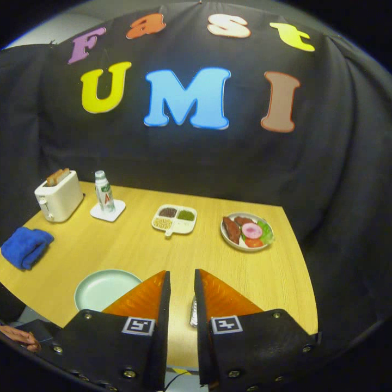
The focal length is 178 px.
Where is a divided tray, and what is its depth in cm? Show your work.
Position in the image: (176, 219)
Edge pixels: (153, 218), (194, 225)
Apparent size = √((194 - 153)² + (225 - 218)²) = 42 px
True size ≈ 16.2 cm
Depth = focal length × true size / apparent size = 178 × 16.2 / 42 = 68.7 cm
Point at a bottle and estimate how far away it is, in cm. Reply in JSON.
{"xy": [104, 191], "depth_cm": 64.8}
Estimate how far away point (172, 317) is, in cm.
34.8
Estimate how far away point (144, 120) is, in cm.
70.9
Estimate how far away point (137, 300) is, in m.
0.092
